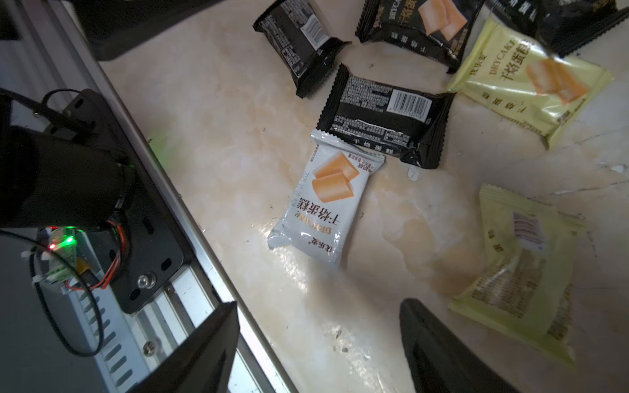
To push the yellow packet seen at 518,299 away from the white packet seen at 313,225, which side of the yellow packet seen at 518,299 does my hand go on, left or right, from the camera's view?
left
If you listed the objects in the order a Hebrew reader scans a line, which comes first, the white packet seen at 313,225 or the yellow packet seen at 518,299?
the yellow packet
